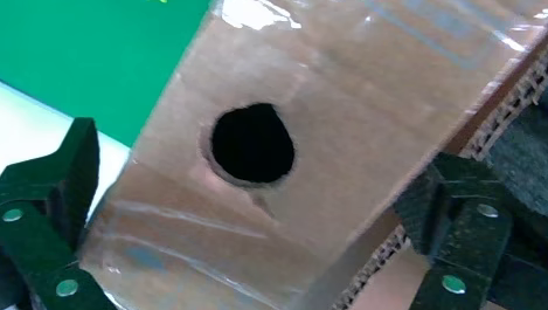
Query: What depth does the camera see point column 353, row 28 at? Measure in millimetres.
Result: 101 millimetres
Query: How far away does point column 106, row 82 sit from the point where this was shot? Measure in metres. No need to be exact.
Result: 0.37 metres
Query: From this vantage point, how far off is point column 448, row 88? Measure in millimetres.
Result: 109 millimetres
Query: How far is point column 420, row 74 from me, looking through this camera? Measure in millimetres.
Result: 108 millimetres
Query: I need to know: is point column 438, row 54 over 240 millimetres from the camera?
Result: no
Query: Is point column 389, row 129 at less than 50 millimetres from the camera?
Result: no
